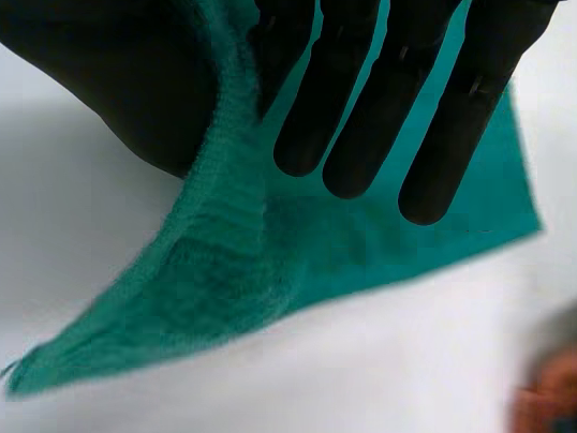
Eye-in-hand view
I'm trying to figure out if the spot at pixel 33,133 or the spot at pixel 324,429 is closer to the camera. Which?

The nearer to the camera, of the spot at pixel 33,133 and the spot at pixel 324,429, is the spot at pixel 33,133.

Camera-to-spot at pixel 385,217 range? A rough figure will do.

The spot at pixel 385,217 has a depth from the camera of 27 centimetres.

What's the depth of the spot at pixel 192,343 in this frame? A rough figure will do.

The z-distance from the camera to the spot at pixel 192,343 is 21 centimetres.

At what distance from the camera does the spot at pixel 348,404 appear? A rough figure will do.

The spot at pixel 348,404 is at a depth of 25 centimetres.

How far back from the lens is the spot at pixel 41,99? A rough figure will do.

Along the camera's viewing axis, the spot at pixel 41,99 is 19 centimetres out.

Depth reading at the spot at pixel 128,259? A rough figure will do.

The camera is separated from the spot at pixel 128,259 by 20 centimetres.

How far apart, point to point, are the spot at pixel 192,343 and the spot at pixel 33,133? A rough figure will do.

From the spot at pixel 192,343 to the spot at pixel 33,133 it is 12 centimetres.

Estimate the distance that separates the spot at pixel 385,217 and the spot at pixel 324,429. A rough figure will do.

From the spot at pixel 385,217 to the spot at pixel 324,429 it is 13 centimetres.

